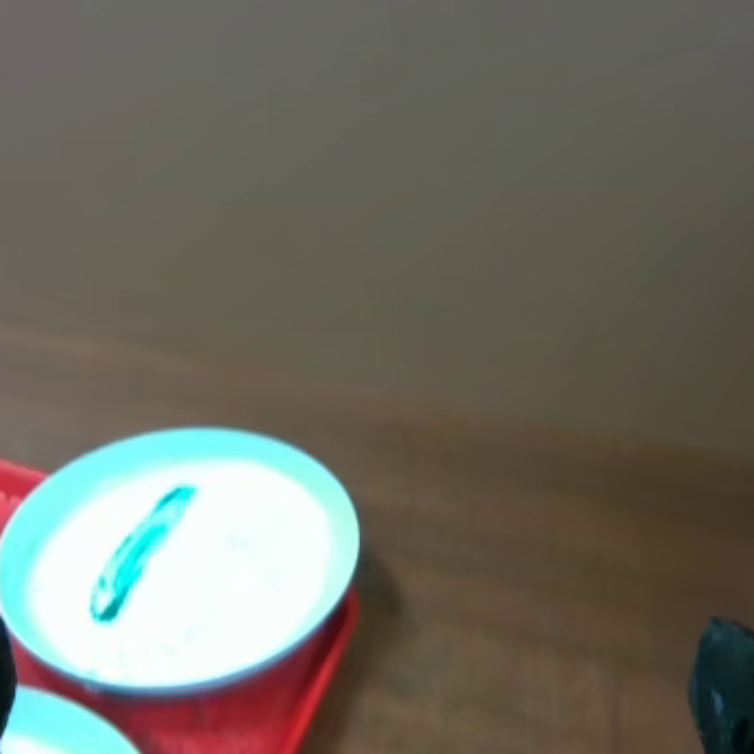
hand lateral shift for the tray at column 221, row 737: left: 6 cm
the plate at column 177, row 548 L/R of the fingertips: left
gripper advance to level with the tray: 13 cm
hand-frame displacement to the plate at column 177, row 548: left: 10 cm; down: 17 cm; forward: 24 cm
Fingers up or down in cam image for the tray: down
